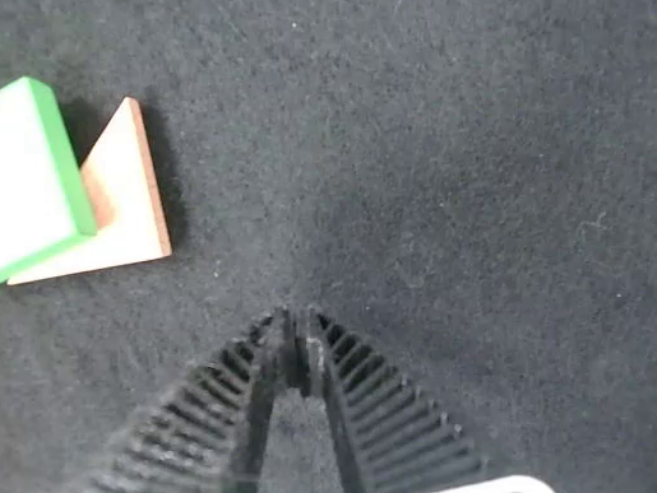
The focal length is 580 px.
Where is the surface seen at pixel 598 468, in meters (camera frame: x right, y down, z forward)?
(0.063, 0.052, 0.134)

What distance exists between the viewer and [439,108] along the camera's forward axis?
12.7 centimetres

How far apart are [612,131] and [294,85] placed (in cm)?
7.1

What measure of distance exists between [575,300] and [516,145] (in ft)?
0.12

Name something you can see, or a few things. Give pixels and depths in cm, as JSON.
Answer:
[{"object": "plain wooden triangle", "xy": [123, 212], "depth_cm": 12.4}, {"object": "green square block", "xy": [5, 185], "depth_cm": 11.7}]

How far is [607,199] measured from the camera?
0.418 ft

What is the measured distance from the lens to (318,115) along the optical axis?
5.05 inches

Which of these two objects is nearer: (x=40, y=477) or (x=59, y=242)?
(x=59, y=242)

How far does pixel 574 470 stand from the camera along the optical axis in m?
0.13

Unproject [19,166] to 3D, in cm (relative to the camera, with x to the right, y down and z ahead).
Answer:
(-6.1, -1.6, 11.6)

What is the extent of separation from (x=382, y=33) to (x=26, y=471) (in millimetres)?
130

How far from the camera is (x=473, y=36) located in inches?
4.93

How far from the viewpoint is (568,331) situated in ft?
0.43

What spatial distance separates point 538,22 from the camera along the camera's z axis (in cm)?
12.4

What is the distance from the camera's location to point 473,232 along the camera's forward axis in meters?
0.13

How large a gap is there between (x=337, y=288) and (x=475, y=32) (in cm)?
6.4

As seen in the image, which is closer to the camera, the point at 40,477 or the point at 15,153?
the point at 15,153
